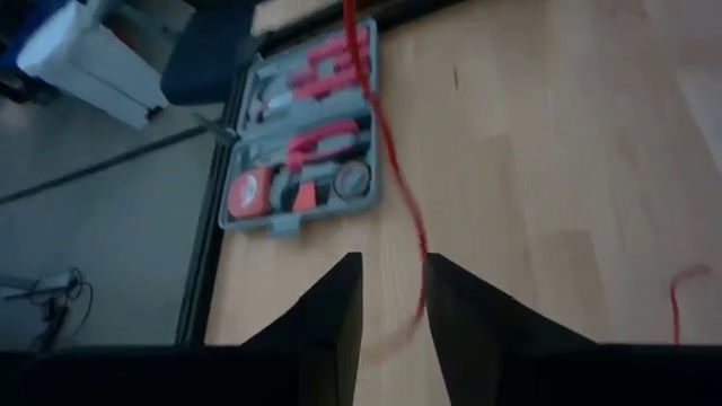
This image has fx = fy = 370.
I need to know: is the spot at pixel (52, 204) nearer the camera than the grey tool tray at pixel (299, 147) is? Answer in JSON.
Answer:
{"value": false}
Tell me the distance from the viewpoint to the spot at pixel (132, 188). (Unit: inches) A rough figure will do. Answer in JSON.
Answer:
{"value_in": 81}
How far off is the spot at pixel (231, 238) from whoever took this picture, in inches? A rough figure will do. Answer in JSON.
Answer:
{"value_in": 18}
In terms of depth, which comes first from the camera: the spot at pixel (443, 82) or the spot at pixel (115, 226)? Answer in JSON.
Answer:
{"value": "spot at pixel (443, 82)"}
